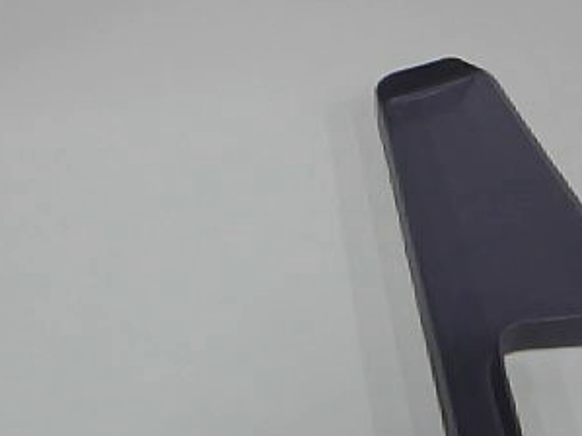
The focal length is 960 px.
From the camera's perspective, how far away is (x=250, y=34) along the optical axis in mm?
628

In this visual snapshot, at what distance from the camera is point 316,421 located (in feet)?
1.426

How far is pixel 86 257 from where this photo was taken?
0.502 m

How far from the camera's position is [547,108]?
57.5 centimetres

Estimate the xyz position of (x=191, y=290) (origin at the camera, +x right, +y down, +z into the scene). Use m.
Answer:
(-0.050, 0.037, 0.486)

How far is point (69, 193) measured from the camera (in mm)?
533

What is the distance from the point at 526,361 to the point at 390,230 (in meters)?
0.102

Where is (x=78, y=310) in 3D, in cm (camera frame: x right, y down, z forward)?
(-10.6, 4.6, 47.9)

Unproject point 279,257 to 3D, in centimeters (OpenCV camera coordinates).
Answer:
(-0.6, 2.1, 50.0)

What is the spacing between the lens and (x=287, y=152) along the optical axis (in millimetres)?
554

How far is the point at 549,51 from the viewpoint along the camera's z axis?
610 mm

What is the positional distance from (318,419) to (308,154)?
17.3 centimetres

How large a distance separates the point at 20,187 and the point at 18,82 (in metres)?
0.092

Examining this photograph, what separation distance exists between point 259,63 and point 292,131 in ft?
0.219

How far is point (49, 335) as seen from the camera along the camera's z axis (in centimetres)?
46.9

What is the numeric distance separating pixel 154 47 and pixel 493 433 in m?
0.334

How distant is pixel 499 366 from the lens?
450 mm

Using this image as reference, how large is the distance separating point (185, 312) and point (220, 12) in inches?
9.81
